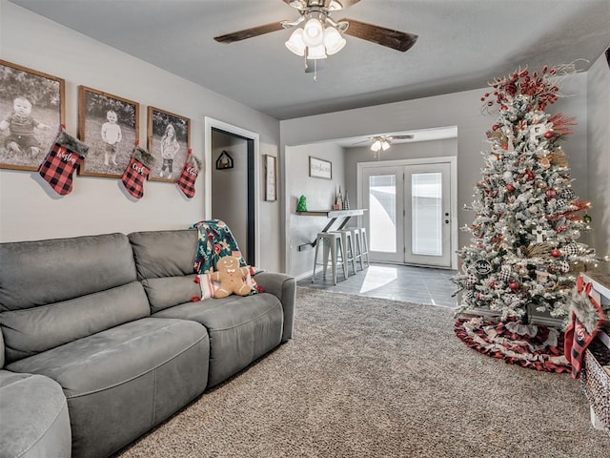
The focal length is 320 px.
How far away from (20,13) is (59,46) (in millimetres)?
240

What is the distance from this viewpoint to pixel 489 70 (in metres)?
2.96

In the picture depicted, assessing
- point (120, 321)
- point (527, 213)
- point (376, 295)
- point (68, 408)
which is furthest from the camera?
point (376, 295)

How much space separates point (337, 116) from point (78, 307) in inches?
140

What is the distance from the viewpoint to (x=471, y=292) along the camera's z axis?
112 inches

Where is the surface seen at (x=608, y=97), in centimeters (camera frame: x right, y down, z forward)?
(248, -107, 263)

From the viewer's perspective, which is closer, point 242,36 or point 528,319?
point 242,36

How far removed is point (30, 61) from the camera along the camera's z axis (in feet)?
6.86

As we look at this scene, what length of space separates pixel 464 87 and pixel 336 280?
310 cm

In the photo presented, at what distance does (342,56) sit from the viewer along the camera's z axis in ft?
8.92

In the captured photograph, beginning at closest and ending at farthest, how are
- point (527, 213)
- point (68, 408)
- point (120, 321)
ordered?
1. point (68, 408)
2. point (120, 321)
3. point (527, 213)

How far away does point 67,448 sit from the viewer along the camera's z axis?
1208 millimetres

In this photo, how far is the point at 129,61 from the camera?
106 inches

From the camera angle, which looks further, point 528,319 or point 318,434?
point 528,319

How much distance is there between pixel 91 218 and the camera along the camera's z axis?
2.42 metres

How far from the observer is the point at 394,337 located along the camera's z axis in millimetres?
2855

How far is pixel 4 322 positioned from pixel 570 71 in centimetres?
451

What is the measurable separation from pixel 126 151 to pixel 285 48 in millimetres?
1543

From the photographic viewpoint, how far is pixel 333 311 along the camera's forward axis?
3562 mm

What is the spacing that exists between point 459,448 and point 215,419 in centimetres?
123

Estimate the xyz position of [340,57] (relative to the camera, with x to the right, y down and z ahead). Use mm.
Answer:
(304, -1455, 2736)

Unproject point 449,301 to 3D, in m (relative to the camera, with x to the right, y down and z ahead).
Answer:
(1.78, 0.89, 3.97)

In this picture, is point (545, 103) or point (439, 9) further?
point (545, 103)
